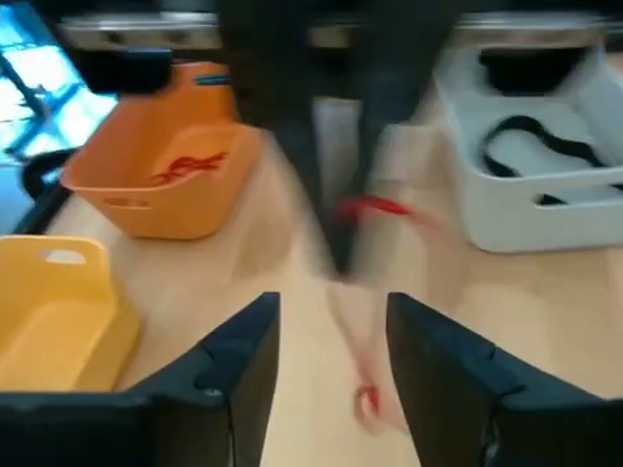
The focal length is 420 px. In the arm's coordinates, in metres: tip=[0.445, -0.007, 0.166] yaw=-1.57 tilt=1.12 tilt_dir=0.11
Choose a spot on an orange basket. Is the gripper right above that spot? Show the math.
Orange basket: pixel (160, 167)
Going straight down, the gripper lands: below the picture
Gap right in the picture ≈ -0.210 m
Gap up in the picture ≈ 0.328 m
Picture right, in the arm's axes = (cos(yaw), sin(yaw)) = (cos(-1.57), sin(-1.57)) = (0.001, -1.000)
Picture up, in the arm's axes = (-sin(yaw), cos(yaw)) = (1.000, 0.001)
Move = gap right * picture right + gap up * picture up = -0.210 * (0.001, -1.000) + 0.328 * (1.000, 0.001) = (0.328, 0.210) m
Goal = tip + move = (0.445, -0.007) + (0.328, 0.210) = (0.773, 0.203) m
Length of the move = sqrt(0.328^2 + 0.210^2) = 0.389 m
Lined up (within 0.02 m)? 0.389 >= 0.02, so no
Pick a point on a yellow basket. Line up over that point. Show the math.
Yellow basket: pixel (22, 323)
Going straight down, the gripper lands: below the picture
Gap right in the picture ≈ -0.294 m
Gap up in the picture ≈ 0.134 m
Picture right, in the arm's axes = (cos(yaw), sin(yaw)) = (cos(-1.57), sin(-1.57)) = (0.001, -1.000)
Picture up, in the arm's axes = (-sin(yaw), cos(yaw)) = (1.000, 0.001)
Move = gap right * picture right + gap up * picture up = -0.294 * (0.001, -1.000) + 0.134 * (1.000, 0.001) = (0.134, 0.294) m
Goal = tip + move = (0.445, -0.007) + (0.134, 0.294) = (0.579, 0.287) m
Length of the move = sqrt(0.134^2 + 0.294^2) = 0.323 m
Lined up already (within 0.02 m)? 0.323 >= 0.02, so no
